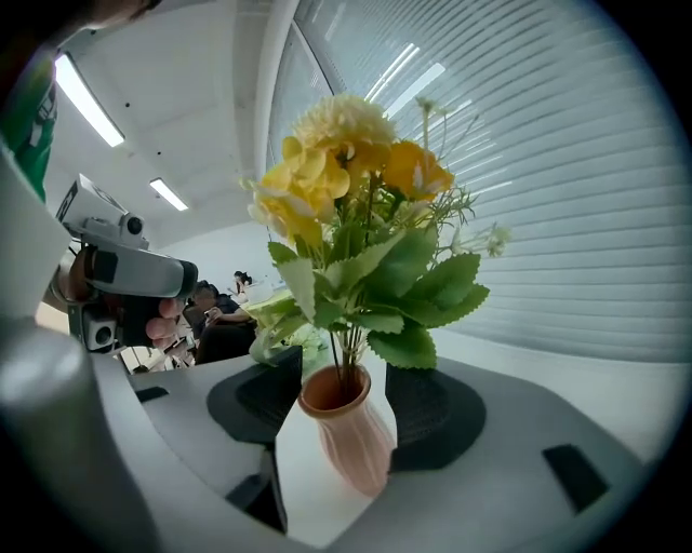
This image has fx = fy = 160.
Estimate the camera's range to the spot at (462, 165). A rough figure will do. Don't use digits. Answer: twenty-one centimetres
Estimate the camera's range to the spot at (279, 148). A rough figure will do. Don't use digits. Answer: one hundred eleven centimetres
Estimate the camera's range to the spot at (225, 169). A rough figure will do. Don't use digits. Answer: two hundred sixty-seven centimetres
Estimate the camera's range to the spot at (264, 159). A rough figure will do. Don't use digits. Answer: one hundred eighty-four centimetres
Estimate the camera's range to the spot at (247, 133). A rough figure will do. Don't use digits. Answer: two hundred seventeen centimetres
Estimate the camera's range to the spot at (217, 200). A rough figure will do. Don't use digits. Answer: three hundred thirteen centimetres
